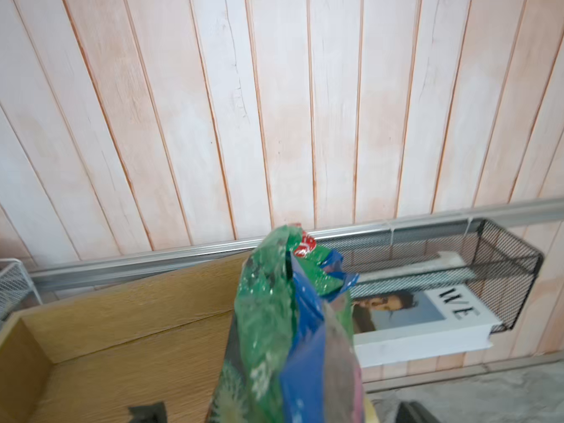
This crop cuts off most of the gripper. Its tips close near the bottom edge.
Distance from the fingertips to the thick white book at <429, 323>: 35.7cm.
